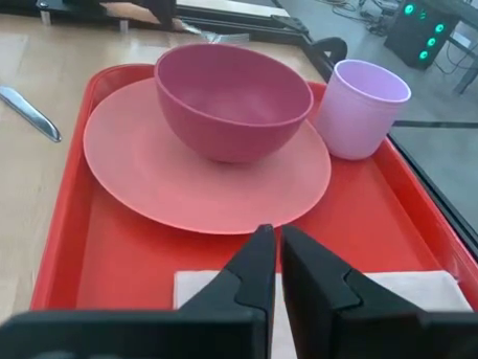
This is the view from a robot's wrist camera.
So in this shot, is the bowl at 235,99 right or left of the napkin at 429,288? Left
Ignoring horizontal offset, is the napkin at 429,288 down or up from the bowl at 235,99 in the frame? Down
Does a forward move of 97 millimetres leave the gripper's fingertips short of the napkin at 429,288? Yes
